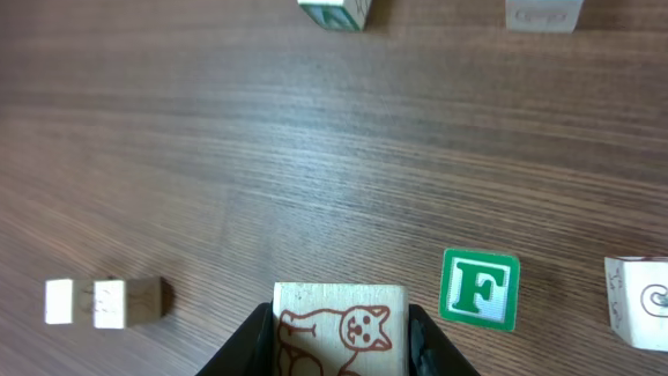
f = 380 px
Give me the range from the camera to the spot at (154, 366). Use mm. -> 266 millimetres
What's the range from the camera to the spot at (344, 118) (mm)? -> 222 millimetres
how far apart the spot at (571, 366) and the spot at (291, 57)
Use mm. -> 225 millimetres
